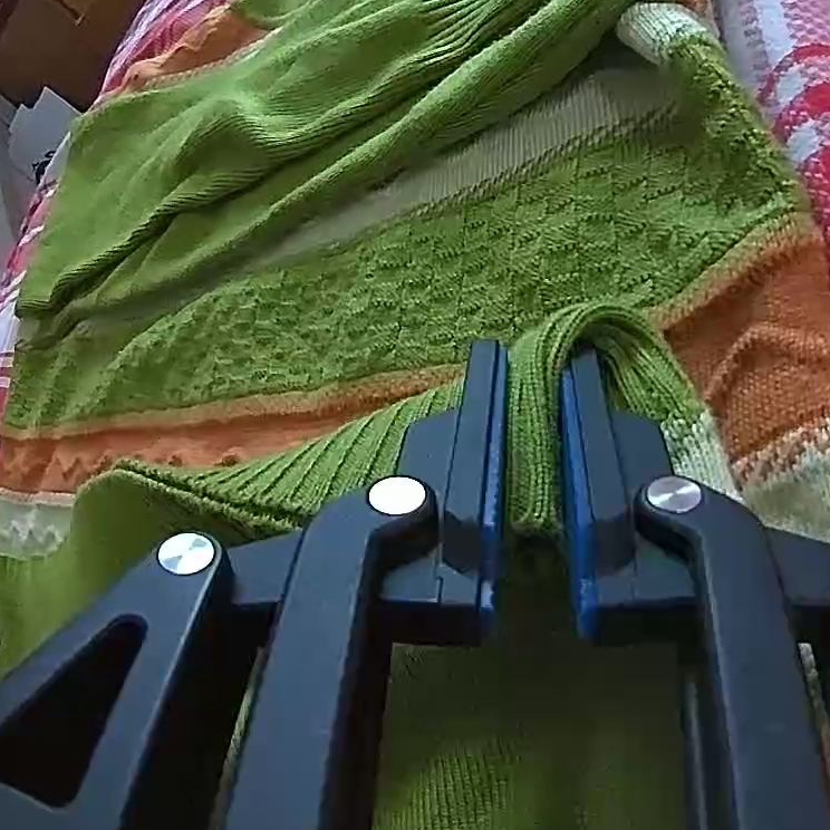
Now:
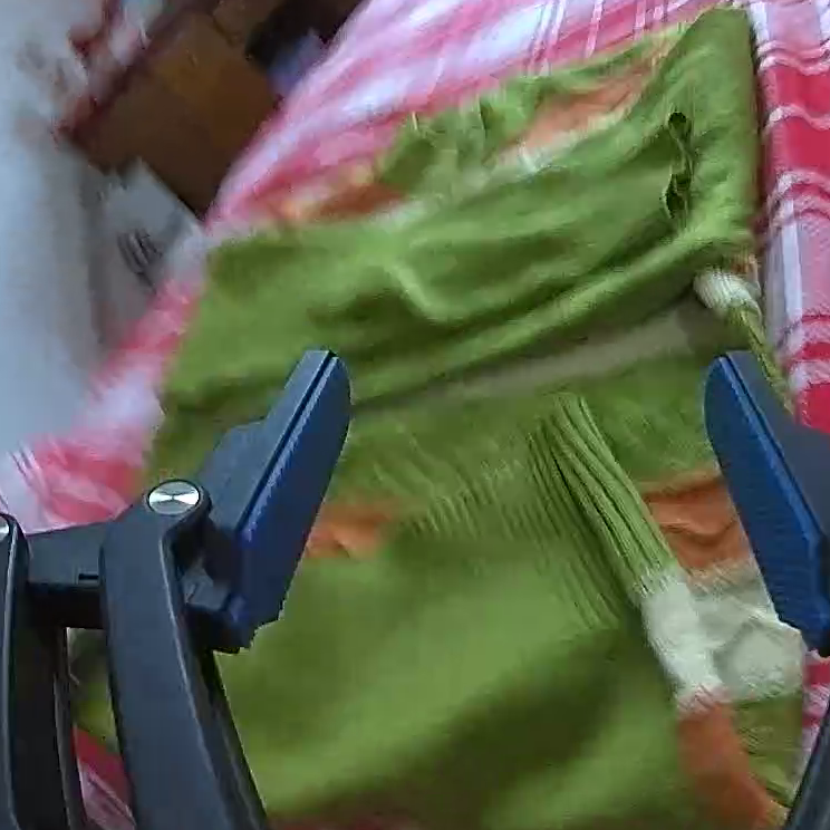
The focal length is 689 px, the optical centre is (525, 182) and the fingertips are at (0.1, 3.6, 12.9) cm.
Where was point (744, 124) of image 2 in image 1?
out of view
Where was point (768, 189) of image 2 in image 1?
out of view
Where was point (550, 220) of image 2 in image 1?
out of view
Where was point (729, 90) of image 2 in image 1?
out of view
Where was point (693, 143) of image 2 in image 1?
out of view
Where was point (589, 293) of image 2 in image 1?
[471, 70]
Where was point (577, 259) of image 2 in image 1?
[454, 34]
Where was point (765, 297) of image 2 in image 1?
[728, 40]
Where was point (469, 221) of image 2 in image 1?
[325, 24]
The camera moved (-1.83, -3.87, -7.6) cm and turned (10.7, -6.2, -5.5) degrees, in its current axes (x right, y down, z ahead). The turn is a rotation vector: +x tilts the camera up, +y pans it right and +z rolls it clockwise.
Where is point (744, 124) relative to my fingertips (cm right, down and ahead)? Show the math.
Same point in image 1: out of view, so can't triangulate
Depth ≈ 27.1 cm
Right of the camera ≈ 9.0 cm
Down from the camera ≈ -2.4 cm
From the fingertips = (right, down, depth) - fingertips = (9.0, -2.4, 27.1) - (0.1, 3.6, 12.9) = (8.9, -6.0, 14.2) cm
Between the fingers? no
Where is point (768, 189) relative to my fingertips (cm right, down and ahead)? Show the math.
Same point in image 1: out of view, so can't triangulate
Depth ≈ 25.0 cm
Right of the camera ≈ 9.2 cm
Down from the camera ≈ 0.3 cm
From the fingertips = (right, down, depth) - fingertips = (9.2, 0.3, 25.0) - (0.1, 3.6, 12.9) = (9.1, -3.3, 12.1) cm
Between the fingers? no
